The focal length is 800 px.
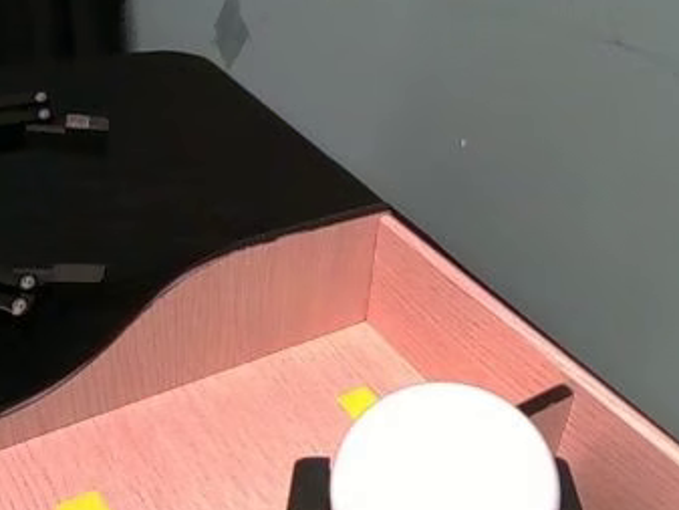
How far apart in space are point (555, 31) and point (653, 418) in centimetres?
22.9

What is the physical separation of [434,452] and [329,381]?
0.621ft

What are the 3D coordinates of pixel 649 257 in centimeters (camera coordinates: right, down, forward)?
(16.9, 0.1, 42.0)

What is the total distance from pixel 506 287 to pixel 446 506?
0.422 metres

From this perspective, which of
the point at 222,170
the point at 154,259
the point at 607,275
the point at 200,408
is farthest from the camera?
the point at 222,170

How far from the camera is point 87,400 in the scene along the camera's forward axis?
28.2 centimetres

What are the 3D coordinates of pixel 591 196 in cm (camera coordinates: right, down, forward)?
(14.4, -3.3, 44.3)

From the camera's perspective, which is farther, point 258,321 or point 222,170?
point 222,170

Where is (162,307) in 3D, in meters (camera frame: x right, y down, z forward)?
(-0.061, 0.018, 0.280)

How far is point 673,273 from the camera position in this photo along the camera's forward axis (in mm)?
410

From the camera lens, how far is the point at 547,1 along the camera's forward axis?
431mm

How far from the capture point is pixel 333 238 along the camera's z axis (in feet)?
1.013

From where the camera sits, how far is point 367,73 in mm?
596

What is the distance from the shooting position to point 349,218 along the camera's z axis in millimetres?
309

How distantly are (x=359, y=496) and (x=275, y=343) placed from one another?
202 millimetres

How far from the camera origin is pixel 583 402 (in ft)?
0.808

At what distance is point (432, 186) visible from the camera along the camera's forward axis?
56.6 cm

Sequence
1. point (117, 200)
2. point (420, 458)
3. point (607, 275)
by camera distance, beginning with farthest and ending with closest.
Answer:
point (117, 200)
point (607, 275)
point (420, 458)

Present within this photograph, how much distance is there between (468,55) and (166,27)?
498 millimetres

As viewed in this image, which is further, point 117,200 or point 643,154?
point 117,200

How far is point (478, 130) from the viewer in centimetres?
50.8

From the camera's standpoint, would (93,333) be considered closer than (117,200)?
Yes

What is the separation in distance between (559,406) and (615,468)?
26mm
